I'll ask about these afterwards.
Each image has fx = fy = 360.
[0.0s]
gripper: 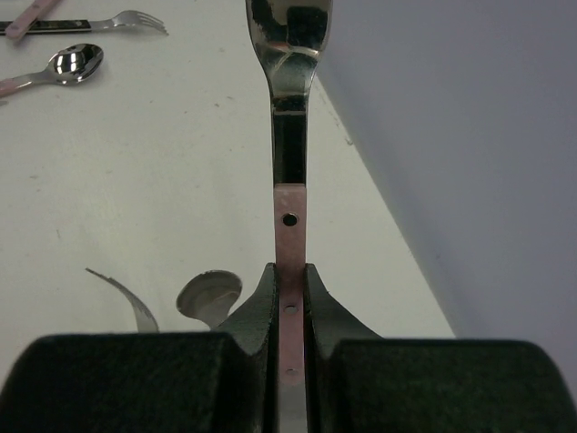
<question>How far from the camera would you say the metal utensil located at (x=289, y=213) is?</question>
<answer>The camera sees the metal utensil located at (x=289, y=213) at a depth of 127 mm.</answer>
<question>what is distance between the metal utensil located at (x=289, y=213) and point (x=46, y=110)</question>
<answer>Taking depth into account, the metal utensil located at (x=289, y=213) and point (x=46, y=110) are 375 mm apart.</answer>
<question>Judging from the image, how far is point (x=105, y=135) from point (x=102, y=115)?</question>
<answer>Measured in 3D, the distance from point (x=105, y=135) to point (x=102, y=115) is 27 mm.</answer>
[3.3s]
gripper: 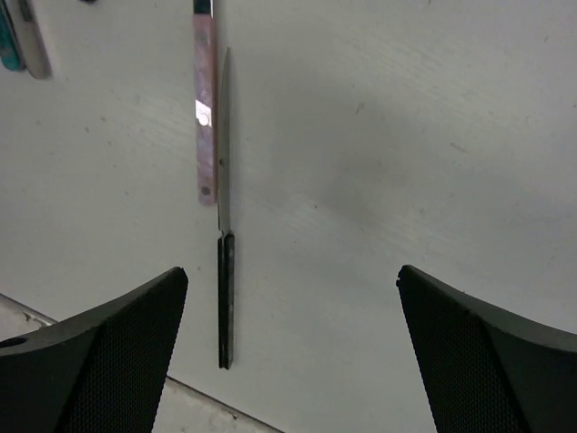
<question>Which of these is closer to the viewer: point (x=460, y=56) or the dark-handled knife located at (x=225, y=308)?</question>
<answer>Of point (x=460, y=56) and the dark-handled knife located at (x=225, y=308), the camera is closer to point (x=460, y=56).</answer>
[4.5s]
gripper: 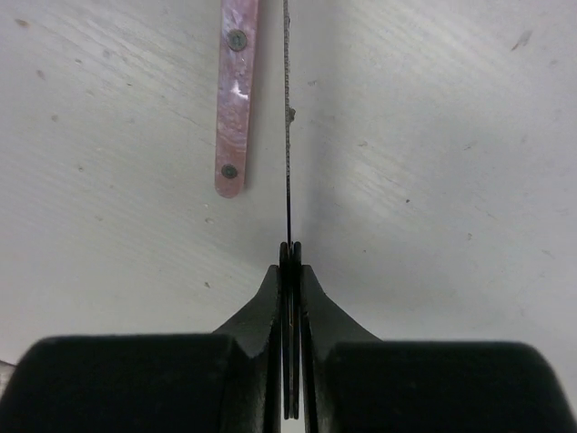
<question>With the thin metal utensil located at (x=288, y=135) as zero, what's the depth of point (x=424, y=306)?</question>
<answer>The additional distance from the camera to point (x=424, y=306), beyond the thin metal utensil located at (x=288, y=135), is 38 mm.</answer>
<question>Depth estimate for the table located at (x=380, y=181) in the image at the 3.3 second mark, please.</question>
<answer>The table located at (x=380, y=181) in the image at the 3.3 second mark has a depth from the camera of 226 mm.</answer>
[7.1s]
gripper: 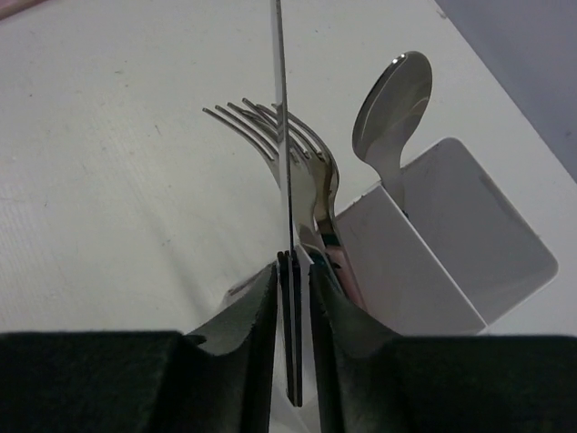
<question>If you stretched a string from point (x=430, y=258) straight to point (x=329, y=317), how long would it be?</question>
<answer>Taking depth into account, point (x=430, y=258) and point (x=329, y=317) are 121 mm apart.</answer>
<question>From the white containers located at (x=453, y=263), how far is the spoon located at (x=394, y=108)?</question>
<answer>Measured point to point, the white containers located at (x=453, y=263) and the spoon located at (x=394, y=108) are 116 mm apart.</answer>
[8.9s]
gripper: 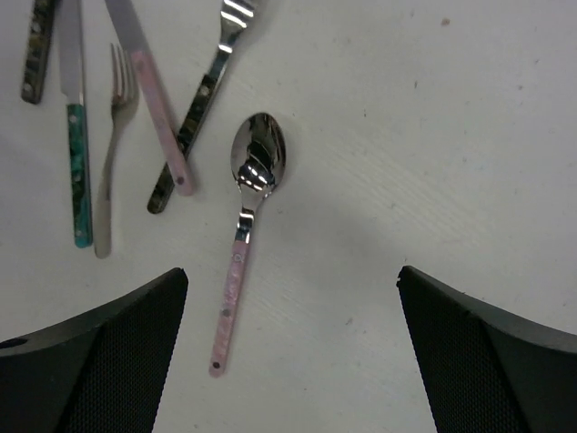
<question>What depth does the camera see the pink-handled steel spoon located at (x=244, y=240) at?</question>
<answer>The distance between the camera and the pink-handled steel spoon located at (x=244, y=240) comes out to 280 mm.</answer>
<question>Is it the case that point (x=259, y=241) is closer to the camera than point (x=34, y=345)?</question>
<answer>no</answer>
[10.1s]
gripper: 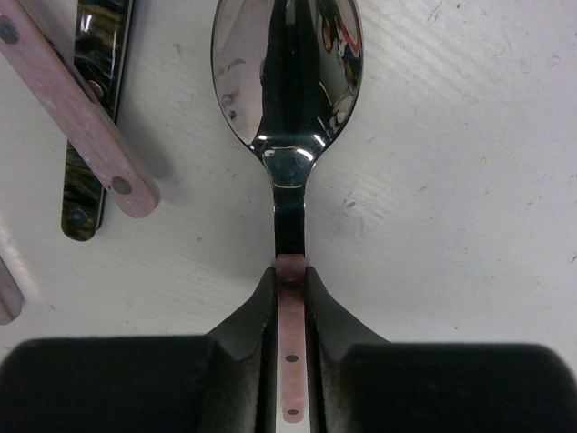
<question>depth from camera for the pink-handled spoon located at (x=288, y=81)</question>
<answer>The pink-handled spoon located at (x=288, y=81) sits 101 mm from the camera.</answer>
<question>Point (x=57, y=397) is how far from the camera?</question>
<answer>Along the camera's viewing axis, point (x=57, y=397) is 31 mm out.</answer>
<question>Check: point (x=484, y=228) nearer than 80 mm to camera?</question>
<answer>no</answer>
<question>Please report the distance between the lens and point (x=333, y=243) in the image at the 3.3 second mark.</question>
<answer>The distance between the lens and point (x=333, y=243) in the image at the 3.3 second mark is 244 mm.</answer>
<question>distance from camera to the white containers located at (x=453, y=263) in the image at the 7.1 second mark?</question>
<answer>The white containers located at (x=453, y=263) in the image at the 7.1 second mark lies at roughly 220 mm from the camera.</answer>
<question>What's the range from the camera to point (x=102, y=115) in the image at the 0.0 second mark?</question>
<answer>In camera coordinates, point (x=102, y=115) in the image at the 0.0 second mark has a depth of 405 mm.</answer>
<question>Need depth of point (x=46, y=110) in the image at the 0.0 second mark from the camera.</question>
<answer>Along the camera's viewing axis, point (x=46, y=110) in the image at the 0.0 second mark is 379 mm out.</answer>
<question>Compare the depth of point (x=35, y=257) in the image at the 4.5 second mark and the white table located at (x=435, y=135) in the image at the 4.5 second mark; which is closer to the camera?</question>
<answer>Looking at point (x=35, y=257) in the image at the 4.5 second mark and the white table located at (x=435, y=135) in the image at the 4.5 second mark, what sits nearer the lens is the white table located at (x=435, y=135) in the image at the 4.5 second mark.</answer>
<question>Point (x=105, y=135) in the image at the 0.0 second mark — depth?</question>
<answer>Seen from the camera, point (x=105, y=135) in the image at the 0.0 second mark lies at a depth of 397 mm.</answer>
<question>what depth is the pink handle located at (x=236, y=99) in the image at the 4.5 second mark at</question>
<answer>The distance from the camera to the pink handle located at (x=236, y=99) in the image at the 4.5 second mark is 128 mm.</answer>
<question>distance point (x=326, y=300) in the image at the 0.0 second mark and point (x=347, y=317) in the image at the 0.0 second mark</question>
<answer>Point (x=326, y=300) in the image at the 0.0 second mark and point (x=347, y=317) in the image at the 0.0 second mark sit about 14 mm from each other.</answer>
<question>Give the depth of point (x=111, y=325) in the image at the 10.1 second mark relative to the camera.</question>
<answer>The distance from the camera to point (x=111, y=325) in the image at the 10.1 second mark is 165 mm.</answer>
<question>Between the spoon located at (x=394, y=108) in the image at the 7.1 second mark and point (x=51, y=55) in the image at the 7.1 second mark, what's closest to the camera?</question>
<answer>When the spoon located at (x=394, y=108) in the image at the 7.1 second mark and point (x=51, y=55) in the image at the 7.1 second mark are compared by distance to the camera, the closer is the spoon located at (x=394, y=108) in the image at the 7.1 second mark.</answer>
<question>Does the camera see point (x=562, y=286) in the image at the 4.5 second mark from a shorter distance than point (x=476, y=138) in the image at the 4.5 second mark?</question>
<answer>no</answer>
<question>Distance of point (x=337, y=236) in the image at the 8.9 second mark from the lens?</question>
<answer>The range from the camera to point (x=337, y=236) in the image at the 8.9 second mark is 275 mm.</answer>
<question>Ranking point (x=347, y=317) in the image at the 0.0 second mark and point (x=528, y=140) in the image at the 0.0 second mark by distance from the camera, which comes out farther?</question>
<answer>Looking at point (x=347, y=317) in the image at the 0.0 second mark and point (x=528, y=140) in the image at the 0.0 second mark, the one further back is point (x=528, y=140) in the image at the 0.0 second mark.</answer>
